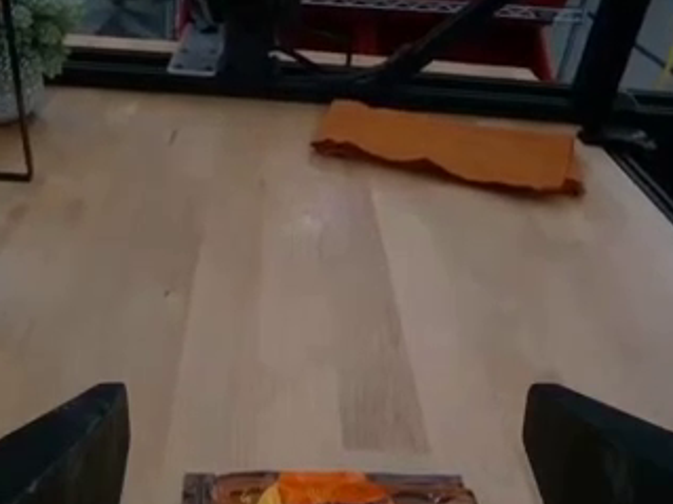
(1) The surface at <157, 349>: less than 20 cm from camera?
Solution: no
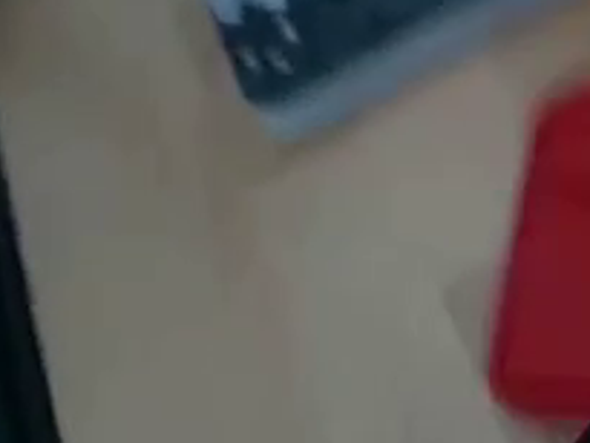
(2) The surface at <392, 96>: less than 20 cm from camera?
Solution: no
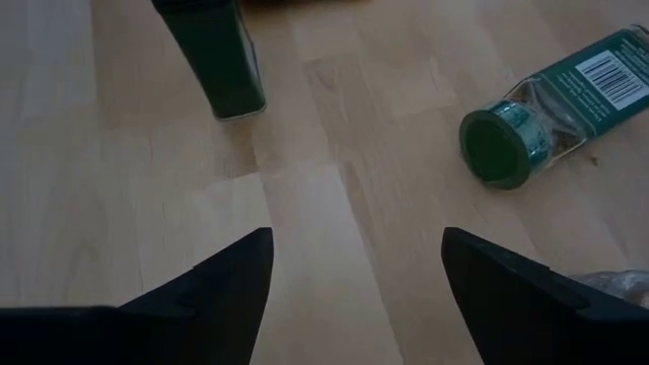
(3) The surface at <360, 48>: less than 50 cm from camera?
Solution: yes
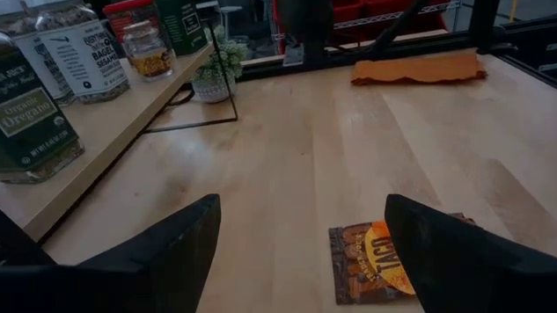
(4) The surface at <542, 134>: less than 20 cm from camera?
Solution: no
